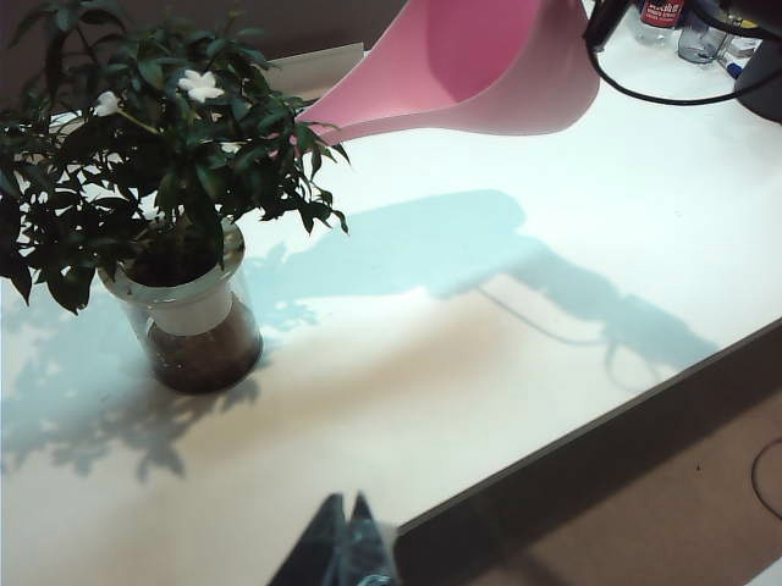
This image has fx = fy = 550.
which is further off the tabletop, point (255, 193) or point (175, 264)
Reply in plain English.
It's point (255, 193).
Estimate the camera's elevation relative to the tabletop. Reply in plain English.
It's 0.459 m up.
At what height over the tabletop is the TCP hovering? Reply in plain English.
The drop is 0.362 m.
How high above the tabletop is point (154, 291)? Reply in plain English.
Its height is 0.138 m.
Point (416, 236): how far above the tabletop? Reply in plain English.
It's 0.000 m up.
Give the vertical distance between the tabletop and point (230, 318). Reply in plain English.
Its height is 0.066 m.
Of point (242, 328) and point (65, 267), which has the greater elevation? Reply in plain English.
Point (65, 267) is higher.
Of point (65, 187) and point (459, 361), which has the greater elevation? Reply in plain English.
It's point (65, 187).
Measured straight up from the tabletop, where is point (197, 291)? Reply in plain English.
It's 0.134 m up.
